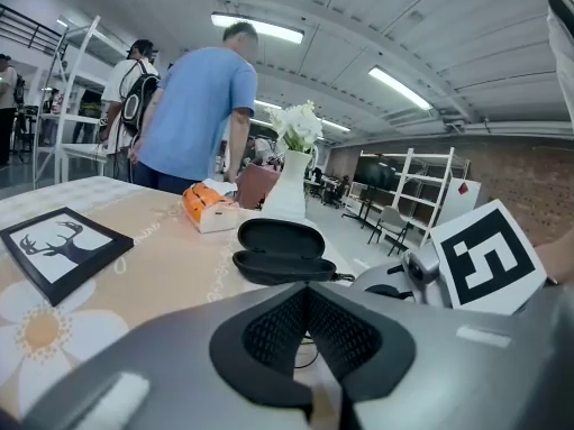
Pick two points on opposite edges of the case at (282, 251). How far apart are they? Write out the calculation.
Actual size: about 15.3 cm
Edge pixels: (240, 251), (324, 251)
Size in pixels = 324 - 240 = 84 px
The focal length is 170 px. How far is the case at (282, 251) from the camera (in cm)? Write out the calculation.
Depth = focal length * actual size / size in pixels = 170 * 15.3 / 84 = 31.0 cm
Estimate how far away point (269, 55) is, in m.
2.725
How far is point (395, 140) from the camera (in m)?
4.600
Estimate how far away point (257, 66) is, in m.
3.107
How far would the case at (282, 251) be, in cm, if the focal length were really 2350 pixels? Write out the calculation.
Depth = focal length * actual size / size in pixels = 2350 * 15.3 / 84 = 428.0 cm
